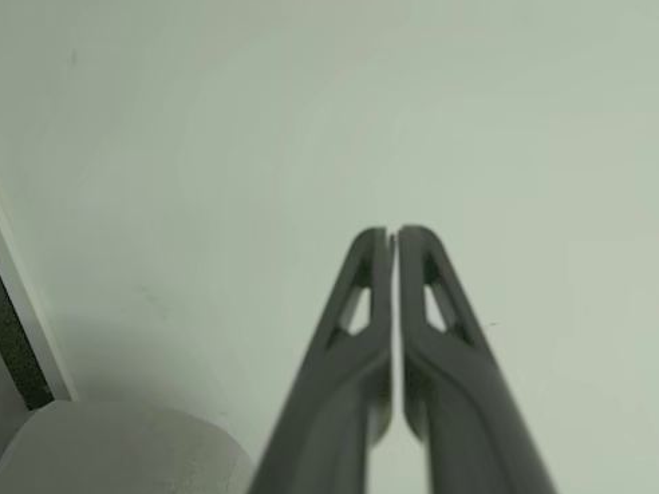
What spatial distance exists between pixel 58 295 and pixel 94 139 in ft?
0.735

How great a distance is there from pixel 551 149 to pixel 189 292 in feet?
1.418

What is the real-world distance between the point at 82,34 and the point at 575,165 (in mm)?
486

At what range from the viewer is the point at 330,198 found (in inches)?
26.82

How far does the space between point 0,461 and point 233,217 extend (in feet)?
1.078

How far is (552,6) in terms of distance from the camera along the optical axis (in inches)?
21.47

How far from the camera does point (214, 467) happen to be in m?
0.689

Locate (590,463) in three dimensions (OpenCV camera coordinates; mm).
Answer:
(355, 296, 891)

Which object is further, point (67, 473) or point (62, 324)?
point (62, 324)

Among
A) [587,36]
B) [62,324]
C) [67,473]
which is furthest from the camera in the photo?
[62,324]

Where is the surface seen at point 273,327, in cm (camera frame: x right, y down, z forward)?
(-6.5, 9.4, 79.3)

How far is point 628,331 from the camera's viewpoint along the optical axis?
0.752 meters

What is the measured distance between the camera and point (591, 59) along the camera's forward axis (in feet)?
1.869

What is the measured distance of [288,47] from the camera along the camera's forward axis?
59.0cm

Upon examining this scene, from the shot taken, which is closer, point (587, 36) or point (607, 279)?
point (587, 36)

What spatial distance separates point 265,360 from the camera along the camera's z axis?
827mm

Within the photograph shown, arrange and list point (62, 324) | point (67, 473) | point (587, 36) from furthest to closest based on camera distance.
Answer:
point (62, 324)
point (67, 473)
point (587, 36)

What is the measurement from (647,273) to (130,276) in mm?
580

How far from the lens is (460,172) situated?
2.129ft

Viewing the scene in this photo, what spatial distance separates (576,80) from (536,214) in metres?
0.150

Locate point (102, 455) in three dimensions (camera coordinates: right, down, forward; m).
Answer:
(-0.222, 0.204, 0.672)

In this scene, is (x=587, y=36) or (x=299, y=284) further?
(x=299, y=284)

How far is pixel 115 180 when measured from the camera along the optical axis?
69.2 cm
